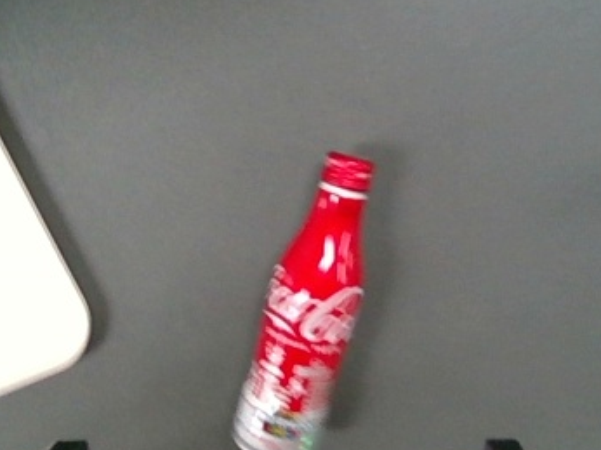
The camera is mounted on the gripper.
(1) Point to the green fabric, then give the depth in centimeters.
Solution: No green fabric in view
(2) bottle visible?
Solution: Yes
